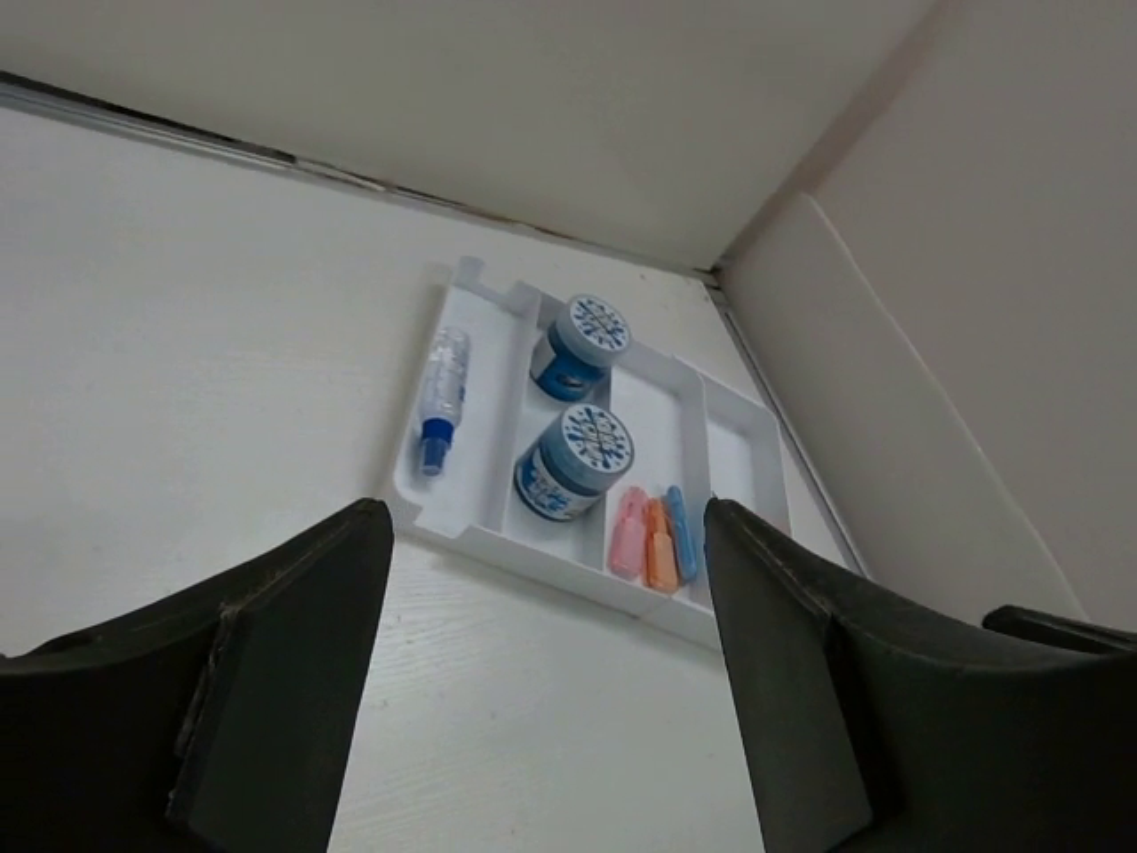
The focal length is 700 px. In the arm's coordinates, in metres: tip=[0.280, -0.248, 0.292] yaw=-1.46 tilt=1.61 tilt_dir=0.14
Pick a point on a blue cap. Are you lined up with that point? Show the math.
Blue cap: at (436, 439)
Going straight down, the gripper lands at: (255, 803)
Offset right in the image ~ 0.049 m
Offset up in the image ~ 0.231 m
Image right, in the arm's axes = (cos(yaw), sin(yaw)) = (cos(-1.46), sin(-1.46)) = (0.111, -0.994)
Image up, in the arm's axes = (-sin(yaw), cos(yaw)) = (0.994, 0.111)
Move = offset right * image right + offset up * image up = 0.049 * (0.111, -0.994) + 0.231 * (0.994, 0.111) = (0.235, -0.023) m
New position = tip + move = (0.280, -0.248) + (0.235, -0.023) = (0.515, -0.271) m
Distance to move = sqrt(0.235**2 + (-0.023)**2) = 0.236 m
Lined up (within 0.02 m)? 0.236 >= 0.02, so no
